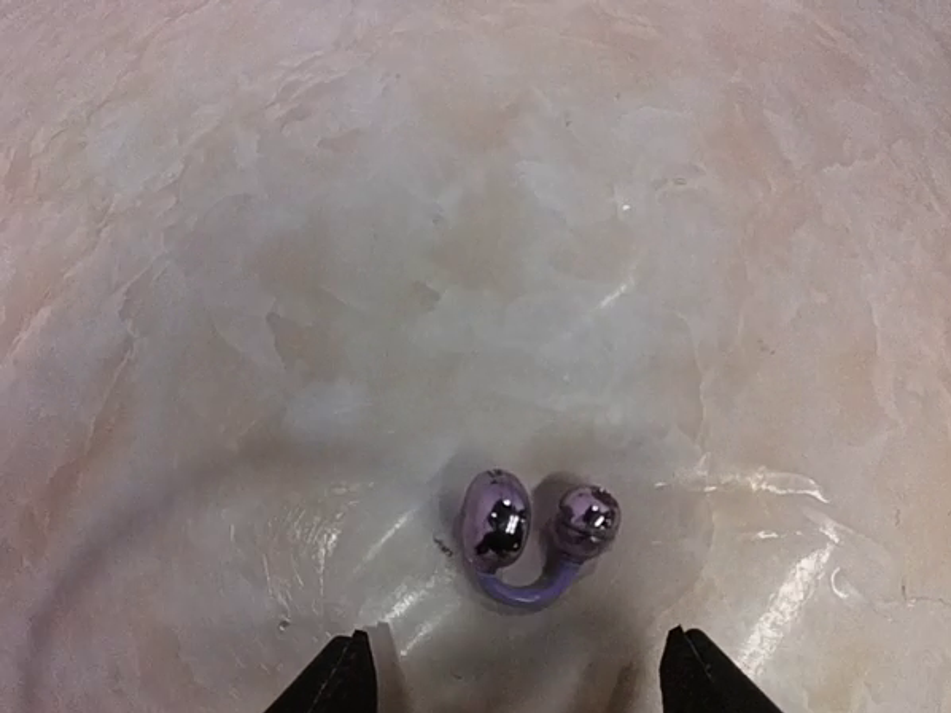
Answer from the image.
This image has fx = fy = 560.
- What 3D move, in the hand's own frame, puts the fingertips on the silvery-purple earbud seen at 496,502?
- 4 millimetres left, 24 millimetres up, 18 millimetres forward.
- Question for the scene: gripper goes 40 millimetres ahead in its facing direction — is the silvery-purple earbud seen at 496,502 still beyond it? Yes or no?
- No.
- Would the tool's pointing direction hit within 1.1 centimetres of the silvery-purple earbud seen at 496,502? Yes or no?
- No.
